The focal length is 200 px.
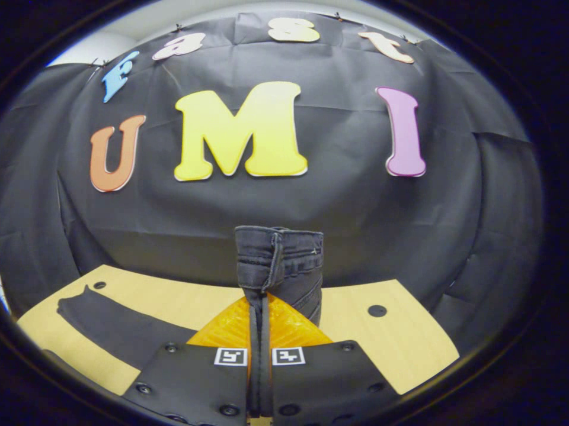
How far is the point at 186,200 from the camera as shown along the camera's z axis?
440 millimetres

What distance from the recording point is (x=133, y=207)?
1.440ft

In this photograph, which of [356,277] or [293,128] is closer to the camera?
[293,128]

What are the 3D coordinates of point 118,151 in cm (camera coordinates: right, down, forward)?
(-50.6, -23.2, 39.2)

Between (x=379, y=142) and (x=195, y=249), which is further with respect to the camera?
(x=195, y=249)

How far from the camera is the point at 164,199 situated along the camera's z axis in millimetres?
440

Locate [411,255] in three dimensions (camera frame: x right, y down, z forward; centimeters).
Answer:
(41.6, 14.9, 49.9)

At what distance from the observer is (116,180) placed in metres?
0.41

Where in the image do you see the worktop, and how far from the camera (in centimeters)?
(162, 302), 38.1 centimeters

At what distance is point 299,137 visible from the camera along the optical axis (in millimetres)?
407

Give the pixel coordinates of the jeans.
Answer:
[115,329]

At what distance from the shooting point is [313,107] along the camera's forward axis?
39.3 cm

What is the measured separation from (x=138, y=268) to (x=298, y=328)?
0.67 meters

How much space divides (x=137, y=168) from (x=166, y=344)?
0.57 meters

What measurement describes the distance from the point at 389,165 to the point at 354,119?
0.500ft

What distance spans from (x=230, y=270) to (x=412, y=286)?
616mm

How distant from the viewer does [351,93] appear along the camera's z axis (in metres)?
0.38

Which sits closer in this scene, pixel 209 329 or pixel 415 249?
pixel 209 329

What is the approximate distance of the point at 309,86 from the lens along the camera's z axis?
38.3 cm
